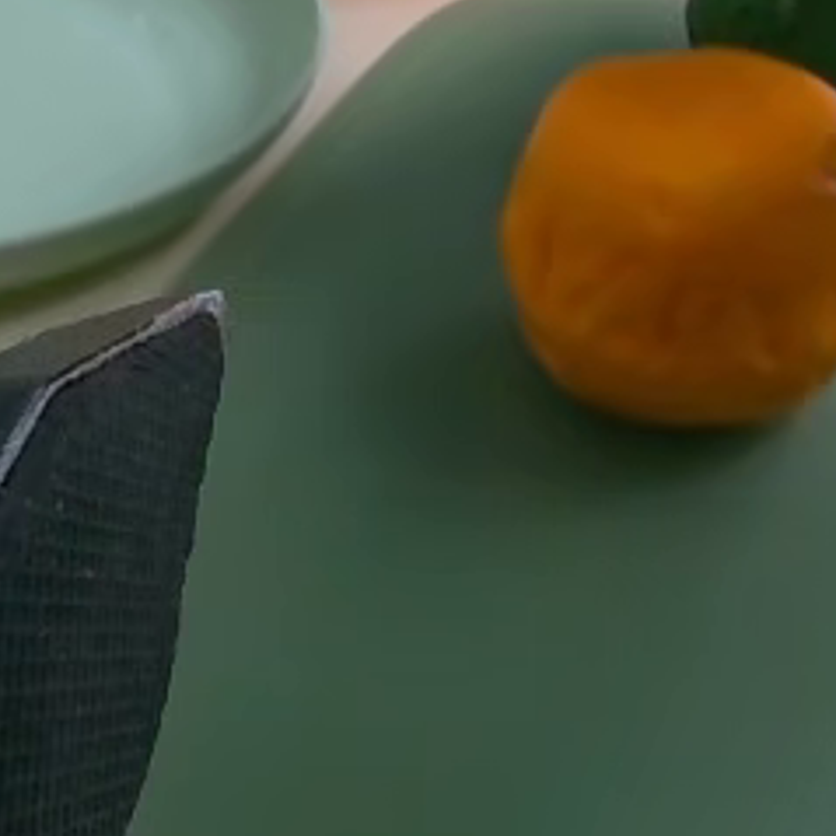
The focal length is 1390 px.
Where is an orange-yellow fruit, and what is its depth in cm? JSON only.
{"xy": [701, 190], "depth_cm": 21.8}
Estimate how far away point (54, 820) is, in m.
0.070
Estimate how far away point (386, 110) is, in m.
0.327
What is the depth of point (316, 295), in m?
0.268
